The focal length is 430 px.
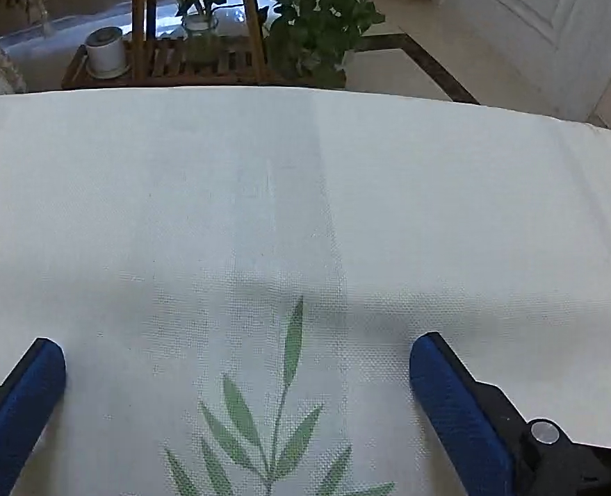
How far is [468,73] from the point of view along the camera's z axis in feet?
4.470

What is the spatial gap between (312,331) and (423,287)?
0.038 m

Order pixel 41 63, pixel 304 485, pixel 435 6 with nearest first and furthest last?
pixel 304 485
pixel 41 63
pixel 435 6

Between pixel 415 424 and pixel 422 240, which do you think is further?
pixel 422 240

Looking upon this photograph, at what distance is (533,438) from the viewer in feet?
0.235

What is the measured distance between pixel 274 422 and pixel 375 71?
1.338 metres

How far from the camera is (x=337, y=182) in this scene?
0.482ft

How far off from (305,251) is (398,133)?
70 mm

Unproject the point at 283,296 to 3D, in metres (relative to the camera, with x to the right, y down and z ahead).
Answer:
(-0.006, 0.014, 0.122)

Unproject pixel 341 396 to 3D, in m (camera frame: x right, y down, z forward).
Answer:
(0.010, 0.039, 0.109)

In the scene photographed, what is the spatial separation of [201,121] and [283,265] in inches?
2.73

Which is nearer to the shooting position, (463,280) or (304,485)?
(304,485)

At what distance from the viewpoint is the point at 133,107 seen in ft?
0.516

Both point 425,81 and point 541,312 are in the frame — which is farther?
point 425,81

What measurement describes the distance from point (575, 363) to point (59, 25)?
1.675 m

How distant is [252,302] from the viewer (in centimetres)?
12.0

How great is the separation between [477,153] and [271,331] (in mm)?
113

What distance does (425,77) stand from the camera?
1301 millimetres

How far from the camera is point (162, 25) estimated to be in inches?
41.93

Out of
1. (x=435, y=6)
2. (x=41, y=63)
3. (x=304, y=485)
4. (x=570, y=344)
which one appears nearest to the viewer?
(x=304, y=485)

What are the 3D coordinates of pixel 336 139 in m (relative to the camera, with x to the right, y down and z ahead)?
(0.012, -0.041, 0.159)

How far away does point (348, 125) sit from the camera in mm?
165

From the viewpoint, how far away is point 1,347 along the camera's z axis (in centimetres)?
9.9
